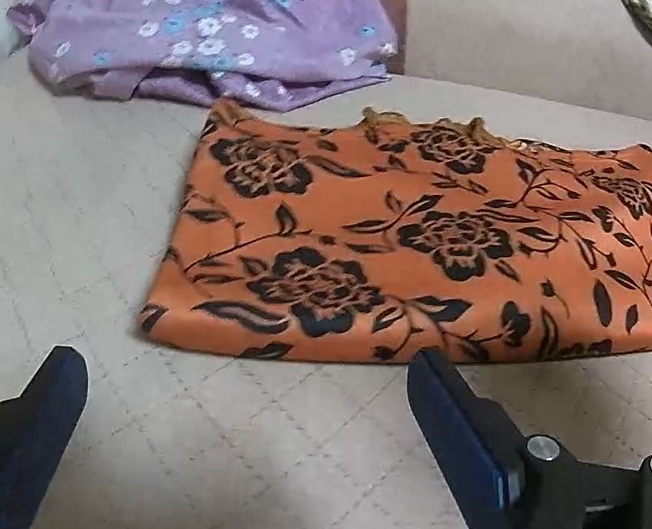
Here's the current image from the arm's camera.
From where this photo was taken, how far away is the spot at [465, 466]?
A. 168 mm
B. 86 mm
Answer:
B
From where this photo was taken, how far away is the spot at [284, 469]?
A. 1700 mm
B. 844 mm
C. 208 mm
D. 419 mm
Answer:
C
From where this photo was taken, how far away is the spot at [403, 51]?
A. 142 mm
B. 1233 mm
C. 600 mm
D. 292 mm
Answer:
C
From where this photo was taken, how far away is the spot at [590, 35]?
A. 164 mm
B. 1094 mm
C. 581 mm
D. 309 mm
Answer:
C
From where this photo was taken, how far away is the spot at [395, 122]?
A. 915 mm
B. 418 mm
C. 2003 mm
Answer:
B
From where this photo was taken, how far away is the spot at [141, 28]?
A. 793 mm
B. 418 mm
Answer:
B
